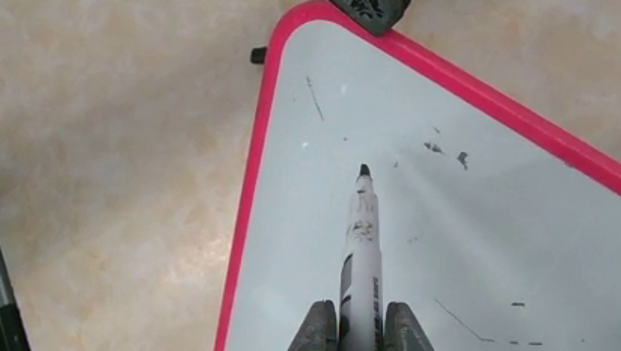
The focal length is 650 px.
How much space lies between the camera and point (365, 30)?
189 mm

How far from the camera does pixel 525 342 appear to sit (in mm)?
174

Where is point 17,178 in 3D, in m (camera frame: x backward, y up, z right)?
(-0.514, -0.004, -0.217)

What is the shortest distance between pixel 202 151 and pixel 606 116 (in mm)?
275

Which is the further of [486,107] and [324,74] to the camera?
[324,74]

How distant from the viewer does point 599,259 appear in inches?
6.08

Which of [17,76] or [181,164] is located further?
[17,76]

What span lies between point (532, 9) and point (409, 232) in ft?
1.013

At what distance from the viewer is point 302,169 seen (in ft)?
0.726

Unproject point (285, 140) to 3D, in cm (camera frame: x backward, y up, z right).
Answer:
(-22.5, 1.1, -0.8)

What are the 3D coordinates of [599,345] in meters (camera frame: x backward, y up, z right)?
(-0.160, -0.044, 0.075)

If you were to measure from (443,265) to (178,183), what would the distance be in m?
0.319

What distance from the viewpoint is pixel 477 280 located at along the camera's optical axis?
178 millimetres

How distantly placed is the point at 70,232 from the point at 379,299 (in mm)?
395

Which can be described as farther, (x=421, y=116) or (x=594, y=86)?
(x=594, y=86)

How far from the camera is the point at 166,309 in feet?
1.458

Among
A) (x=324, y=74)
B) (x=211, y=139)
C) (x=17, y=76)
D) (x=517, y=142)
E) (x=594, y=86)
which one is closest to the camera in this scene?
(x=517, y=142)

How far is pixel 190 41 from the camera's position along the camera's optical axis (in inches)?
20.11

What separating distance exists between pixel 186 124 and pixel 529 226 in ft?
1.173

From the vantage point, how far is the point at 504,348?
0.588 ft

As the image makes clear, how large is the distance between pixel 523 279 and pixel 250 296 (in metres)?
0.121

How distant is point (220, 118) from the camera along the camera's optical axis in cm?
48.1

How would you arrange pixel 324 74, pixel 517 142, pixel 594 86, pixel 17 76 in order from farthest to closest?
pixel 17 76, pixel 594 86, pixel 324 74, pixel 517 142
